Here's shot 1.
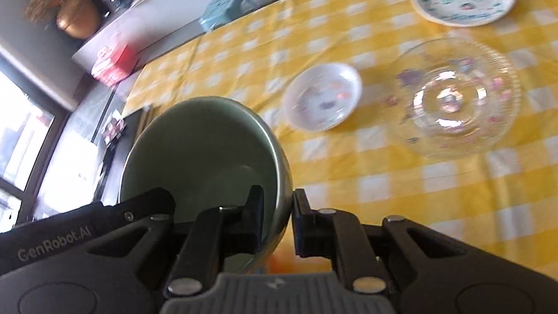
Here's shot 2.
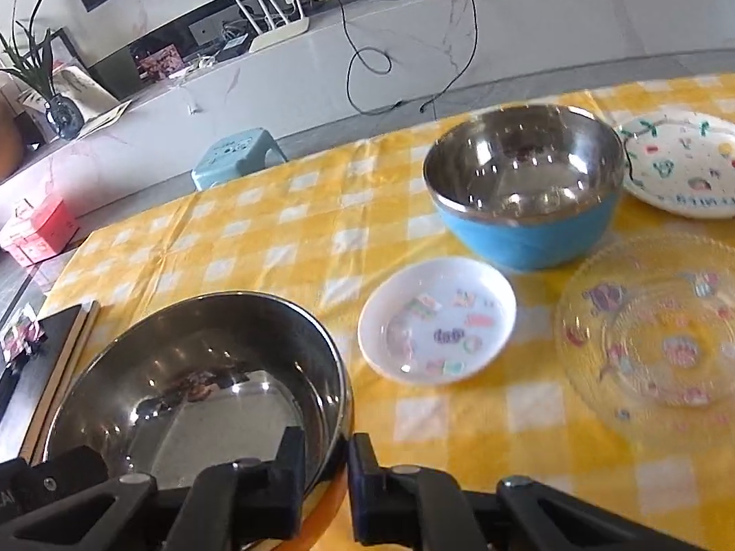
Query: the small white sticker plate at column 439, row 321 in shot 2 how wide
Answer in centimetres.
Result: 9.7
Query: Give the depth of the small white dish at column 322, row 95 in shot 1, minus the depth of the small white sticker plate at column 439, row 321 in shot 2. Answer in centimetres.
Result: 5.6
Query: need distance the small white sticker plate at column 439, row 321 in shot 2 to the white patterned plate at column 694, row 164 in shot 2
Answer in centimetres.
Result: 23.9
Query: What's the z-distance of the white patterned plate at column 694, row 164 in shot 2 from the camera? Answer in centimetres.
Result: 30.3
